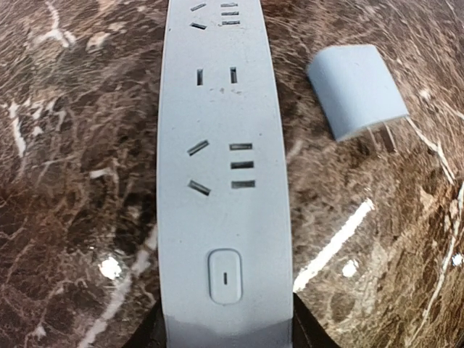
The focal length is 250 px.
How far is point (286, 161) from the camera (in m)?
0.116
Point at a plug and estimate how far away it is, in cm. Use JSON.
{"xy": [355, 87], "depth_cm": 9.8}
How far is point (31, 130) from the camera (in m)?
0.108
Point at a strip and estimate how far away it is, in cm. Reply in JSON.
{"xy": [225, 181], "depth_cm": 8.1}
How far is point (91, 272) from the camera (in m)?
0.098
